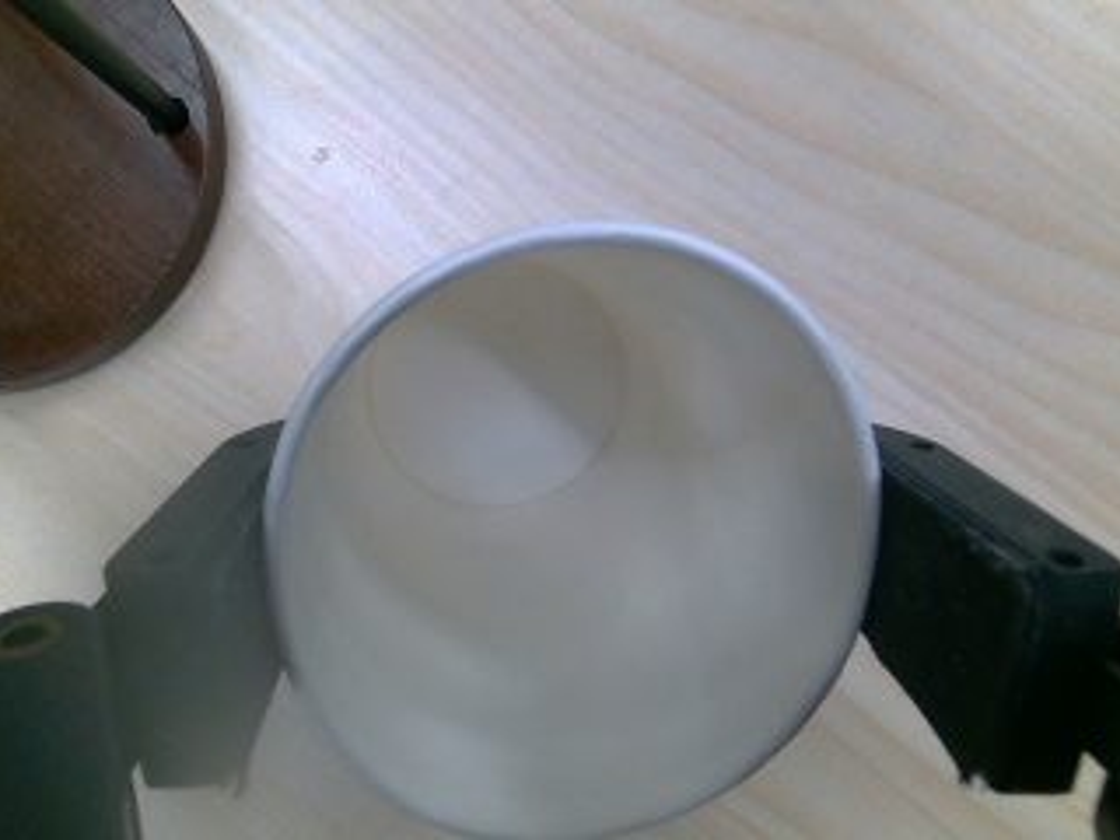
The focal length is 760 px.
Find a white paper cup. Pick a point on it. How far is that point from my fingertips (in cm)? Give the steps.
Where the fingertips would meet: pixel (562, 463), depth ≈ 11.2 cm
White paper cup: pixel (572, 488), depth ≈ 15.1 cm
Ahead = object depth − fingertip depth = 15.1 − 11.2 = 3.9 cm
Right of the fingertips ≈ 0.5 cm
Down from the fingertips ≈ 0.7 cm
Straight-line distance = √(ahead² + right² + down²) = √(3.9² + 0.5² + 0.7²) = 4.0 cm
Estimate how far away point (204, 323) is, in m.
0.168
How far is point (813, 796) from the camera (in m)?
0.164
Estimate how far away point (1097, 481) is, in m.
0.165
